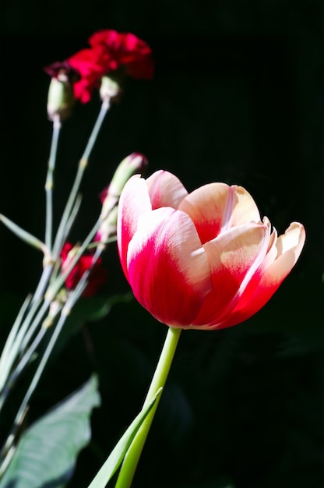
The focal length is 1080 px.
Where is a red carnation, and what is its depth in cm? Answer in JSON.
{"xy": [110, 61], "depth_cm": 58.0}
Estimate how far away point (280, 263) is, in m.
0.430
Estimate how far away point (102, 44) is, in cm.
57.9
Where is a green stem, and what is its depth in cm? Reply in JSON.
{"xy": [78, 180], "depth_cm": 57.2}
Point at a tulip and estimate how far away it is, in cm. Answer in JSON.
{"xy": [201, 252], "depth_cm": 43.3}
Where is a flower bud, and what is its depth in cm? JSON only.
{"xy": [61, 90], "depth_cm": 58.6}
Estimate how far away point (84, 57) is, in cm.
58.1
